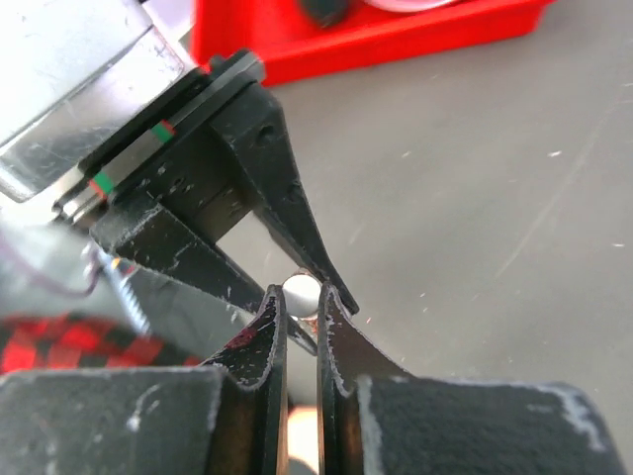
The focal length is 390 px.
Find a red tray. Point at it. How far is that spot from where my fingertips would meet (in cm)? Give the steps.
Where the fingertips would meet: pixel (306, 293), depth ≈ 14.9 cm
Red tray: pixel (298, 49), depth ≈ 44.9 cm
Ahead = object depth − fingertip depth = 44.9 − 14.9 = 30.0 cm
Right of the fingertips ≈ -1.8 cm
Down from the fingertips ≈ -24.2 cm
Straight-line distance = √(ahead² + right² + down²) = √(30.0² + (-1.8)² + (-24.2)²) = 38.6 cm
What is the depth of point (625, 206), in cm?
39.3
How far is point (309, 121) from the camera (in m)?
0.516
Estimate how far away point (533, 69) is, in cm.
44.9
